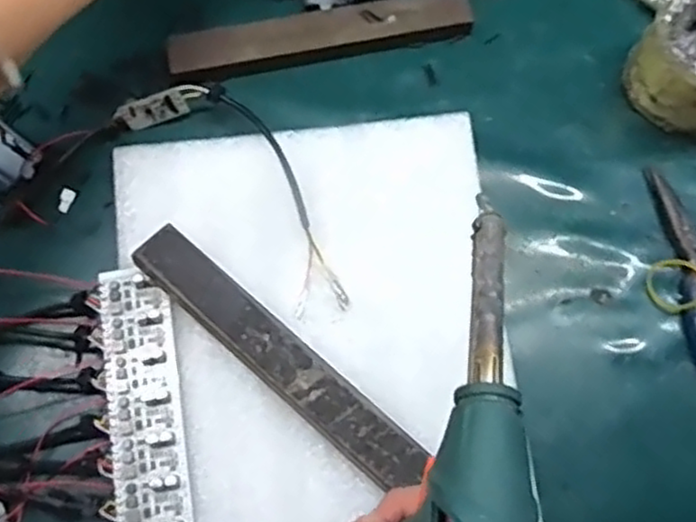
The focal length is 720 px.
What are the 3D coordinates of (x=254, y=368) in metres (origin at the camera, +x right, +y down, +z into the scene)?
(-0.052, 0.060, 0.398)

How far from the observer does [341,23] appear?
49.5cm

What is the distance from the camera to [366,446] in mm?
386

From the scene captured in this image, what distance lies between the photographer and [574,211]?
1.546ft

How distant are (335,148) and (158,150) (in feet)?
0.369

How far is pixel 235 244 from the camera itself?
1.433ft

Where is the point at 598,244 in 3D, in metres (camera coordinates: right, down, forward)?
(0.161, -0.011, 0.462)

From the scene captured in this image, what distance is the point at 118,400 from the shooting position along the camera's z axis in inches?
15.91

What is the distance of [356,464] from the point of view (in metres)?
0.385

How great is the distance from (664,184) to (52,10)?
0.386 metres

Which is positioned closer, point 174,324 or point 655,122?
point 174,324

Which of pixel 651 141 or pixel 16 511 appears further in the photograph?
pixel 651 141

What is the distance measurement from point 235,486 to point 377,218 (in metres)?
0.178

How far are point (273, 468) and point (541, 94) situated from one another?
30.9 centimetres

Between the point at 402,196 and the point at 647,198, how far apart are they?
0.546 ft

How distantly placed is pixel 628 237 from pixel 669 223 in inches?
1.06

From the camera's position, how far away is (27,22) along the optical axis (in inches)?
14.88

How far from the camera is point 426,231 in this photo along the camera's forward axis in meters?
0.439

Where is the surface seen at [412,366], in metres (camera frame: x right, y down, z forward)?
(0.038, 0.062, 0.419)

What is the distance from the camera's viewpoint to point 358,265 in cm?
43.4
